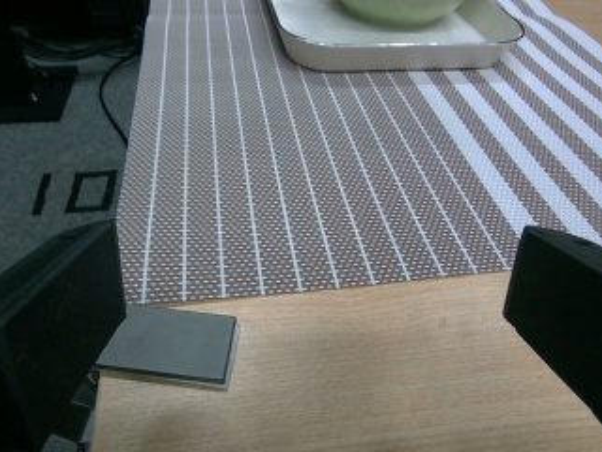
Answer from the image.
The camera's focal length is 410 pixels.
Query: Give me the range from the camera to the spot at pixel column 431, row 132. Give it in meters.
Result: 0.205 meters.
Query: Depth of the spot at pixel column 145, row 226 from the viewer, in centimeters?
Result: 14.9 centimeters.
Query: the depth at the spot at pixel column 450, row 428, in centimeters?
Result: Roughly 11.3 centimeters from the viewpoint.
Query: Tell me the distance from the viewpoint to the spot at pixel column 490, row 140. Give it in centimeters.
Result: That's 20.5 centimeters.
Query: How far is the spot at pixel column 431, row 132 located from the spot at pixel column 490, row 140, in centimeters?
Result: Estimated: 2.8 centimeters.
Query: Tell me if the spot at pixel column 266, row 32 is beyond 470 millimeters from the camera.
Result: Nope
